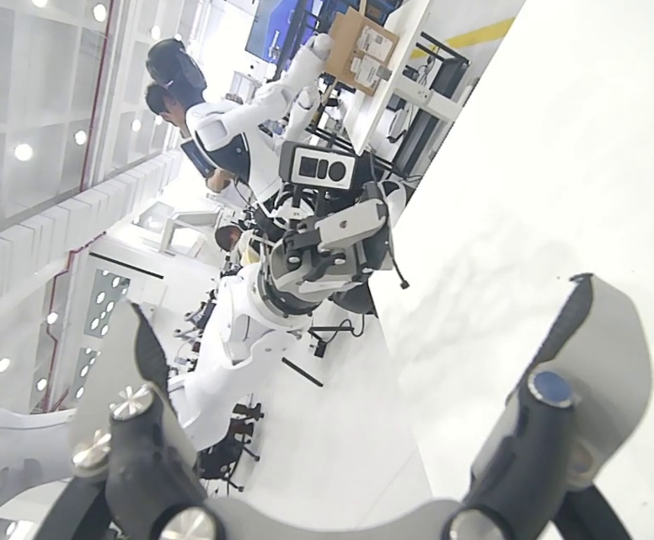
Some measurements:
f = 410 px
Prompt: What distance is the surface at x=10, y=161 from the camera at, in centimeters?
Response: The camera is 409.1 centimeters from the surface at x=10, y=161.

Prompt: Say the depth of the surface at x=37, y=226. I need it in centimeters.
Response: It's roughly 422.8 centimeters from the lens.

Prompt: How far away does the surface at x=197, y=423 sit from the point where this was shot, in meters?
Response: The camera is 0.514 meters from the surface at x=197, y=423.

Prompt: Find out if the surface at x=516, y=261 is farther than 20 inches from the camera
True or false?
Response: False.

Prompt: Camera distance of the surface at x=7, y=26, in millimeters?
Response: 3576 millimeters or so.

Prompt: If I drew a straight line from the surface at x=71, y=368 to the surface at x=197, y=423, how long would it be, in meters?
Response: Estimated: 5.825 meters.

